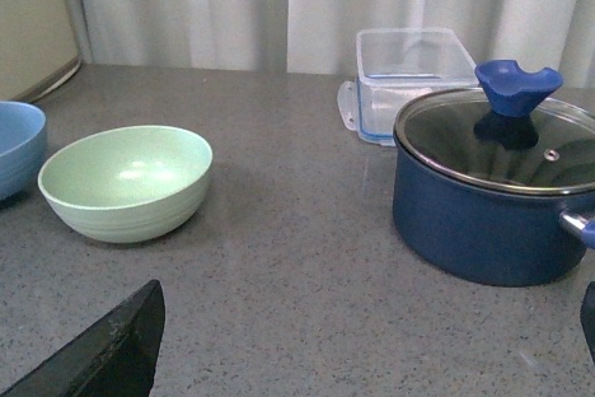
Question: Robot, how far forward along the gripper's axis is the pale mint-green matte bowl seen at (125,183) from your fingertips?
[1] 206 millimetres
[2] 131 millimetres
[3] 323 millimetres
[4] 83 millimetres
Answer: [3]

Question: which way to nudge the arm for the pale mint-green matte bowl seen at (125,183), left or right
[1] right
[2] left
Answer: [2]

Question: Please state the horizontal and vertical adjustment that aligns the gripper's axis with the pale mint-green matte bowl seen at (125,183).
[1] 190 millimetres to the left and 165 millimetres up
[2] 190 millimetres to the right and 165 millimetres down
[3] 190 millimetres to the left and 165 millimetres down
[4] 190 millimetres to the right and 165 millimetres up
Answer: [3]

